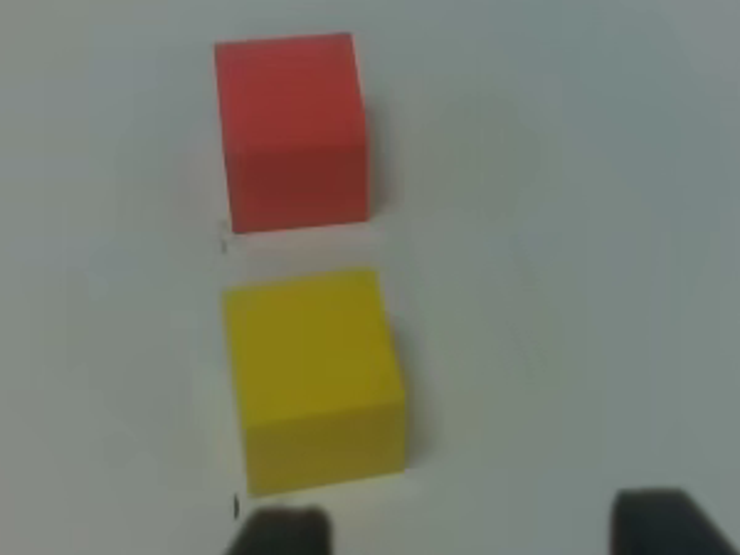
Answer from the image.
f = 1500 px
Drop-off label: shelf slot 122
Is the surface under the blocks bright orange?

No, it's a pale grey.

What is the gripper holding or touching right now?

The gripper is not holding anything.

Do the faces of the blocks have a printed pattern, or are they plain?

They are plain.

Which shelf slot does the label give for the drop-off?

Slot 122

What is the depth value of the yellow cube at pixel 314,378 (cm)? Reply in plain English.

Roughly 37.1 cm from the viewpoint.

